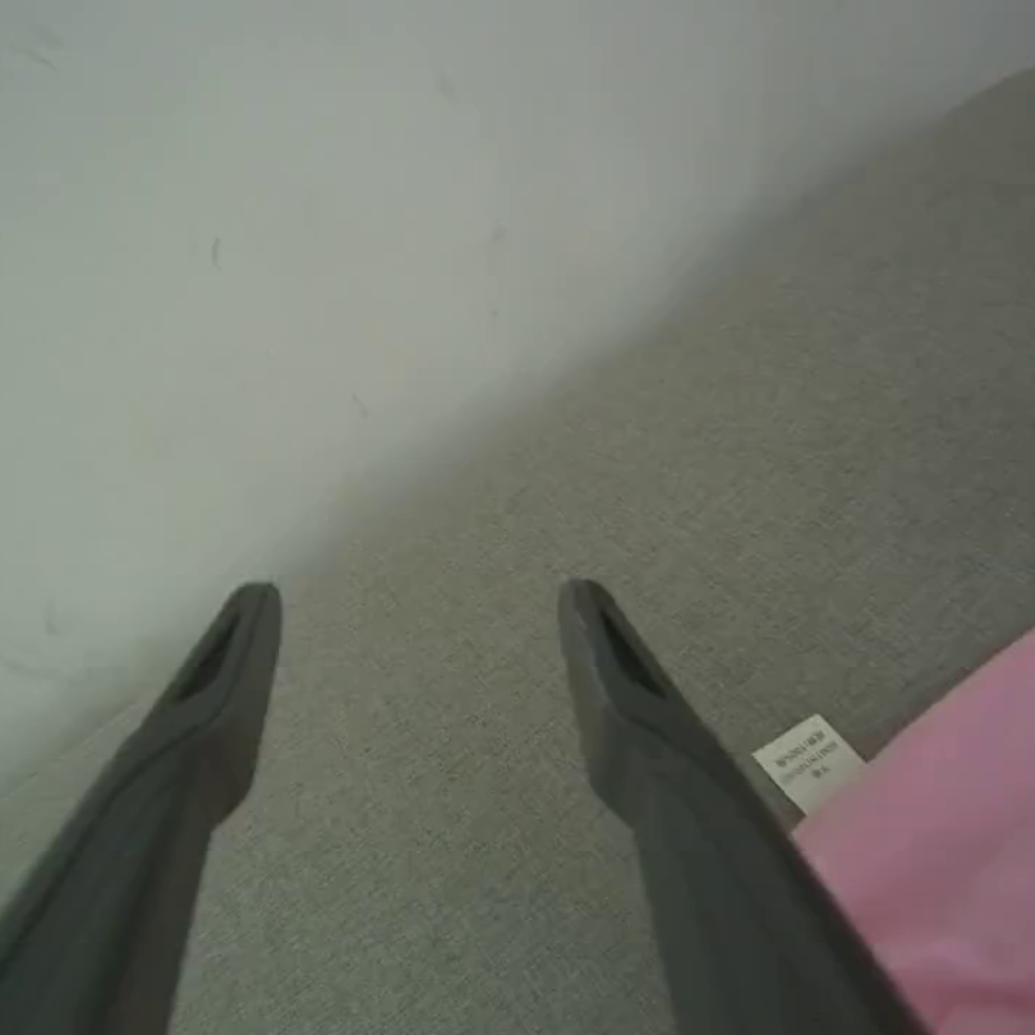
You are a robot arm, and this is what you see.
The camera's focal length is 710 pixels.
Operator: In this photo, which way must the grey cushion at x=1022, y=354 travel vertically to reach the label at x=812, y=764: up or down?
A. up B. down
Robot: B
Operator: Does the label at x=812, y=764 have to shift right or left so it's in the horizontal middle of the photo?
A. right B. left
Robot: B
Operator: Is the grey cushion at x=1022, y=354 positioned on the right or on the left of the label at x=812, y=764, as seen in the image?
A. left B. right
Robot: B
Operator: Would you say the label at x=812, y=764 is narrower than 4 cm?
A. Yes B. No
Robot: A
